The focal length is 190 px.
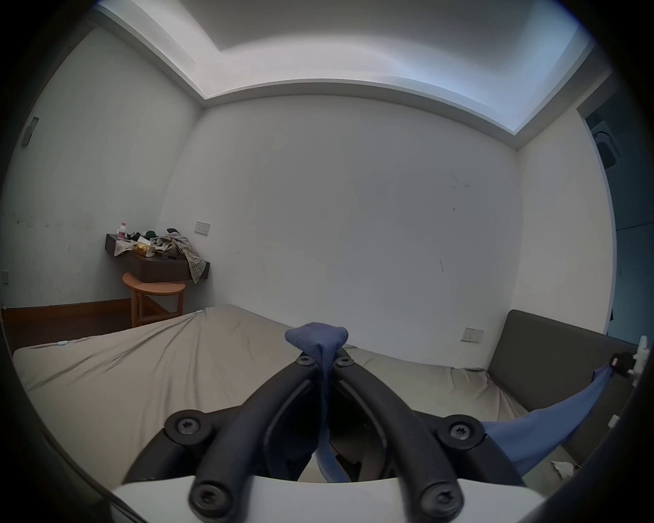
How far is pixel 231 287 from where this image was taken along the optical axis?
4.357ft

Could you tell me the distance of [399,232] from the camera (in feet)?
3.759

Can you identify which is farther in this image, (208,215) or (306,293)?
(208,215)

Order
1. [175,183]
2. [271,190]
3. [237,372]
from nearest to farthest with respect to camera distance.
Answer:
[237,372] → [271,190] → [175,183]

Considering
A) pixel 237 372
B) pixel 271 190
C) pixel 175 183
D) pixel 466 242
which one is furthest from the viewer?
pixel 175 183

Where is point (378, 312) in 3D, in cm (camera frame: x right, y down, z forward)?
(31.5, 30.6, 115.1)

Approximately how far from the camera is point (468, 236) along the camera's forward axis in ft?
3.467

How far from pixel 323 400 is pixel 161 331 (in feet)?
3.174

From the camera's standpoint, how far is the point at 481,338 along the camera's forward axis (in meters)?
1.006

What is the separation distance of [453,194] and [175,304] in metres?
2.044

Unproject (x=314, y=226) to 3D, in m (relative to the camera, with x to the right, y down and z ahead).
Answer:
(-0.084, -0.231, 1.237)

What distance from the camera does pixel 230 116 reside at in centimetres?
142.2

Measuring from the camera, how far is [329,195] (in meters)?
1.227

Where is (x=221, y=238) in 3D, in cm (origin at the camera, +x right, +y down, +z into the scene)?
(-82.2, -19.0, 135.6)

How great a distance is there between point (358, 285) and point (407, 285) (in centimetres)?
30.5

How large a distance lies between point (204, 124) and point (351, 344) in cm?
256.3

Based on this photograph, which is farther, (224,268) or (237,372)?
(224,268)

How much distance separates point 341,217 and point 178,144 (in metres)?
1.990

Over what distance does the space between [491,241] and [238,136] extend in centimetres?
218.3

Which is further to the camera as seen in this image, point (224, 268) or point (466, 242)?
point (224, 268)

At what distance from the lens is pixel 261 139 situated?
133.8 centimetres

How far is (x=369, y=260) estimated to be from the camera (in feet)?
3.845

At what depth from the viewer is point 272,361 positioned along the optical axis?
2.561 feet
